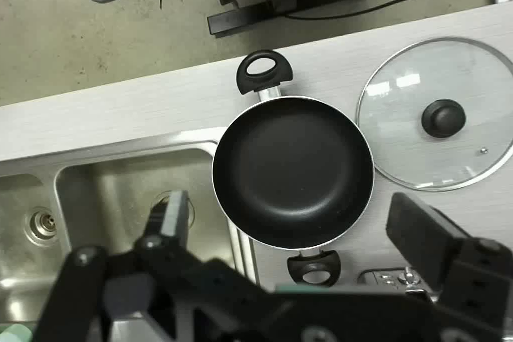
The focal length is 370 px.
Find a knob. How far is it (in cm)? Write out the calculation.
Pixel: (444, 118)
Endpoints: (434, 101), (451, 135)
Size in pixels = sqrt((451 - 434)**2 + (135 - 101)**2) = 38 px
True size ~ 6.0 cm
Distance from the camera = focal length * true size / size in pixels = 370 * 6.0 / 38 = 58.4 cm
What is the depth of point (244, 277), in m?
0.091
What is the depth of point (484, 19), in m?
0.554
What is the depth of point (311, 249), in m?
0.637
